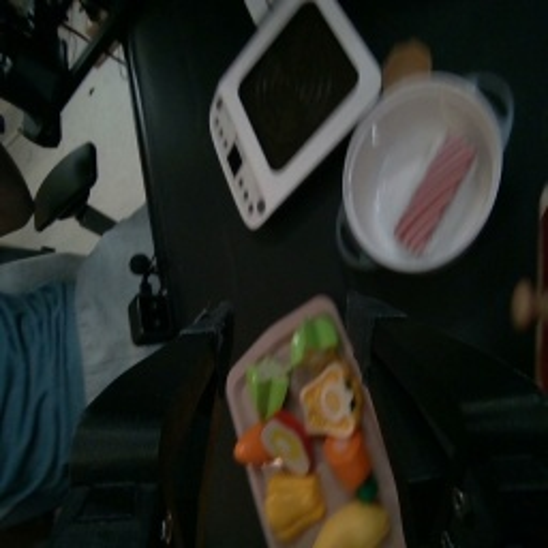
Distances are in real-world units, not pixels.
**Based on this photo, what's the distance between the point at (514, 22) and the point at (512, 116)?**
~63 mm.

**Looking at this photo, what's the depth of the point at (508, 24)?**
~282 mm.

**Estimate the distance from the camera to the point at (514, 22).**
~280 mm.

